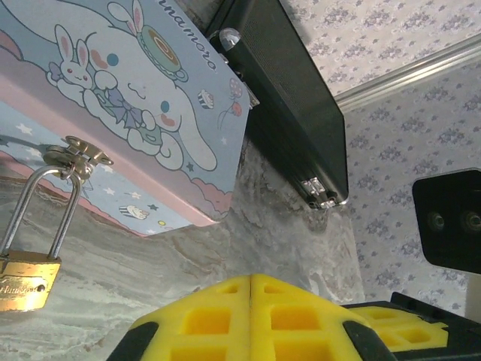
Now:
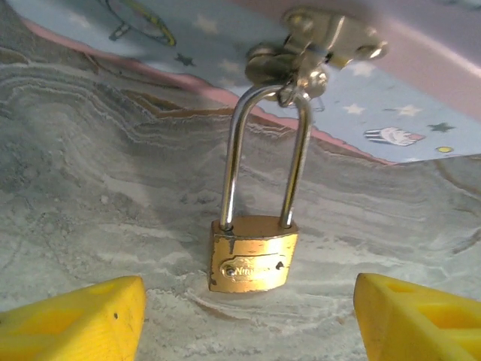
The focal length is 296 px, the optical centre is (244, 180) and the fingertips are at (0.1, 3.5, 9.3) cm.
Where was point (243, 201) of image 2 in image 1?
[21, 245]
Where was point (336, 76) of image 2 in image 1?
[96, 170]
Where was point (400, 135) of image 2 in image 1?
[137, 211]
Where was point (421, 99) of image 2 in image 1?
[138, 189]
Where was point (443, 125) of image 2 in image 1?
[153, 205]
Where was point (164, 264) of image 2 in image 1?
out of view
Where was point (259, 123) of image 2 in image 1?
[49, 194]
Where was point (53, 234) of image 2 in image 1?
out of view
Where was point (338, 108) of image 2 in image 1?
[101, 189]
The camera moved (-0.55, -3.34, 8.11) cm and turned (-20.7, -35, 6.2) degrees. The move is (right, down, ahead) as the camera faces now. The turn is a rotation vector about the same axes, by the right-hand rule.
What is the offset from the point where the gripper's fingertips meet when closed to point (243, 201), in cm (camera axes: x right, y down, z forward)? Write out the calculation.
Same point in image 1: (21, 245)
Lens distortion: small
Without the rotation = (21, 245) rotated by (20.7, 35, -6.2) degrees = (237, 142)
Parallax in y = 142 - 201 = -59 px
Pixels from centre = 142 - 180 = -38 px
Depth = (focal length × move down - pixels from centre × move ahead) / parallax = (296 × (-3.34) - (-38) × 8.11) / (-59) = (-988.64 - (-308.18)) / (-59) = -680.46 / (-59) = 11.5 cm
Right of the camera = (x - centre x) × depth / focal length = (243 - 244) × 11.5 / 296 = 0.0 cm
Down from the camera = (y - centre y) × depth / focal length = (201 - 180) × 11.5 / 296 = 0.8 cm
From the fingertips = (right, down, depth) - fingertips = (0.0, 0.8, 11.5) - (0.1, 3.5, 9.3) = (-0.1, -2.7, 2.2) cm
Would closing now pinch that exact spot? no
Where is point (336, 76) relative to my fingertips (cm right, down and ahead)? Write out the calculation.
Same point in image 1: (96, 170)
Lens distortion: small
Without the rotation = (96, 170) rotated by (20.7, 35, -6.2) degrees = (280, 67)
Parallax in x = 280 - 336 = -56 px
Pixels from centre = 280 - 244 = 36 px
Depth = (focal length × move right - pixels from centre × move ahead) / parallax = (296 × (-0.55) - 36 × 8.11) / (-56) = (-162.8 - 291.96) / (-56) = -454.76 / (-56) = 8.1 cm
Right of the camera = (x - centre x) × depth / focal length = (336 - 244) × 8.1 / 296 = 2.5 cm
Down from the camera = (y - centre y) × depth / focal length = (76 - 180) × 8.1 / 296 = -2.8 cm
From the fingertips = (right, down, depth) - fingertips = (2.5, -2.8, 8.1) - (0.1, 3.5, 9.3) = (2.4, -6.3, -1.2) cm
Would closing now pinch that exact spot? no
